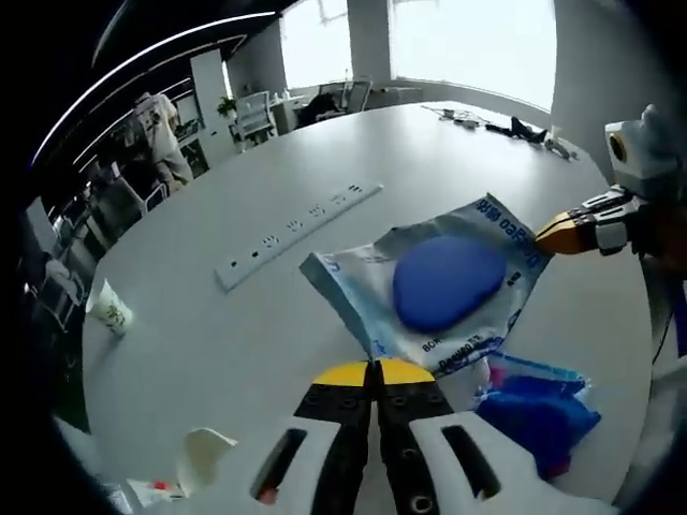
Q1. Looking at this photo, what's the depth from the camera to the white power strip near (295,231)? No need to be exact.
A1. 31 centimeters

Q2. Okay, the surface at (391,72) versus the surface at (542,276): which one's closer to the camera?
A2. The surface at (542,276)

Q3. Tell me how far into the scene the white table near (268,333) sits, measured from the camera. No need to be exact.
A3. 20 centimeters

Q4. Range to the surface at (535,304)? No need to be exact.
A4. 20 centimeters

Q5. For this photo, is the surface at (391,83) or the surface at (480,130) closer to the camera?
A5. The surface at (480,130)

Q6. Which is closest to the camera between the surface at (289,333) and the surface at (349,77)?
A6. The surface at (289,333)

